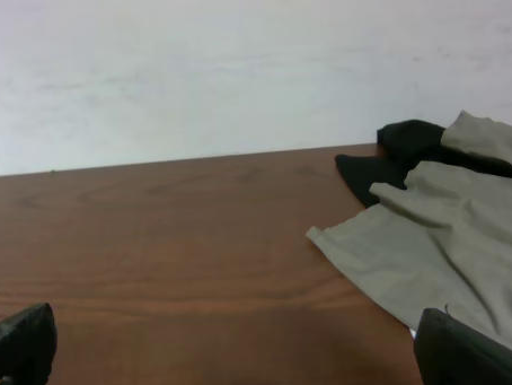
> Estimate the distance from the fingertips to the cloth at pixel (476,243).
1: 51 centimeters
2: 16 centimeters
3: 28 centimeters
4: 9 centimeters
3
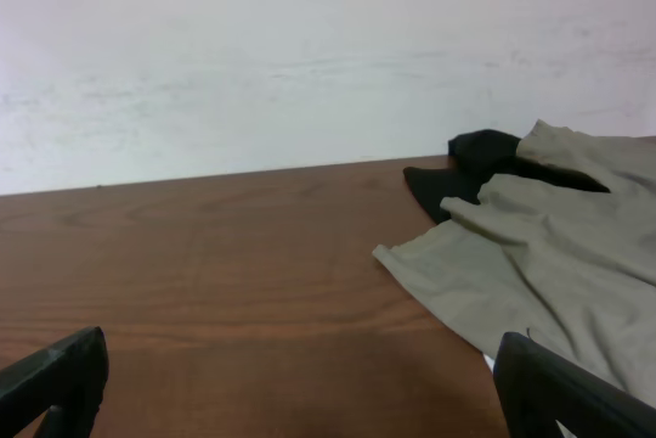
> Estimate the distance from the fingertips to the cloth at pixel (554,263).
1: 28 centimeters
2: 52 centimeters
1
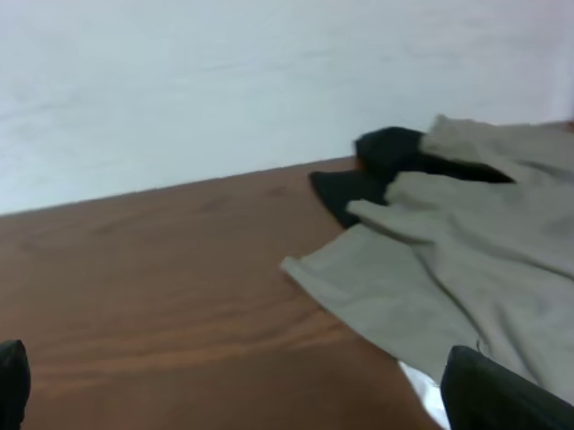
> Estimate the distance from the fingertips to the cloth at pixel (503,268).
1: 45 centimeters
2: 28 centimeters
3: 17 centimeters
2
